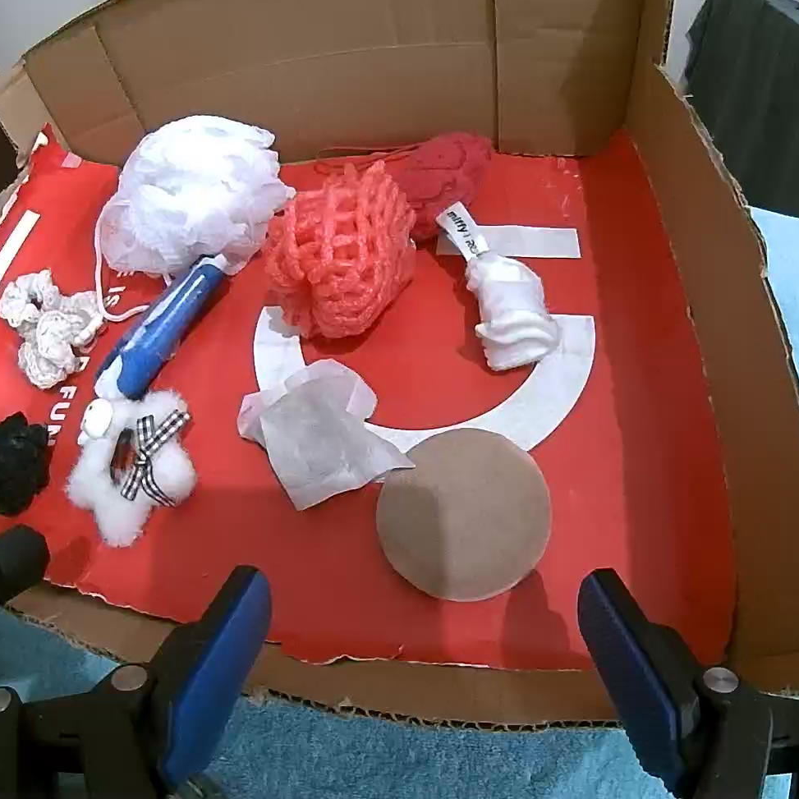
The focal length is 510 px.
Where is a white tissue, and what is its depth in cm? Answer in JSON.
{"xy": [309, 424], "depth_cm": 16.4}
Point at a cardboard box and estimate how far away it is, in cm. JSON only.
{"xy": [528, 35], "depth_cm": 17.9}
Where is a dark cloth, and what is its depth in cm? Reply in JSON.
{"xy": [787, 150], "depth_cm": 50.8}
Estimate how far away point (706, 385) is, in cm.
14.3
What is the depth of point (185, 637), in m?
0.083
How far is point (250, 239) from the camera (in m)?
0.209
